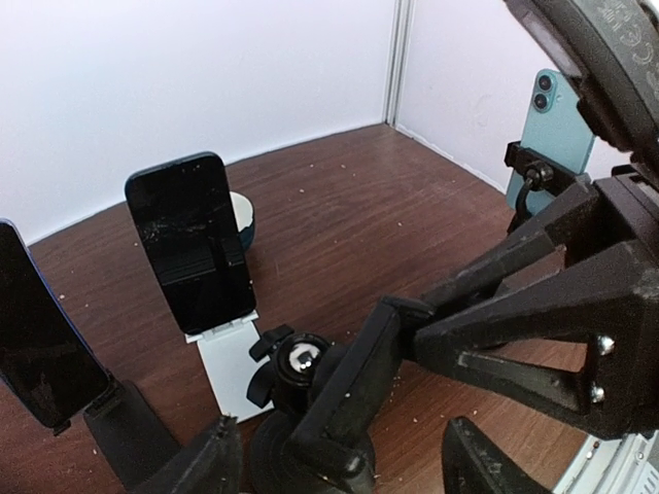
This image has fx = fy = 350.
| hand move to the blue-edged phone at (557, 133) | 19 cm to the right, then 8 cm up, then 21 cm forward |
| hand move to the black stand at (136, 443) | 19 cm to the left, then 18 cm down, then 10 cm forward |
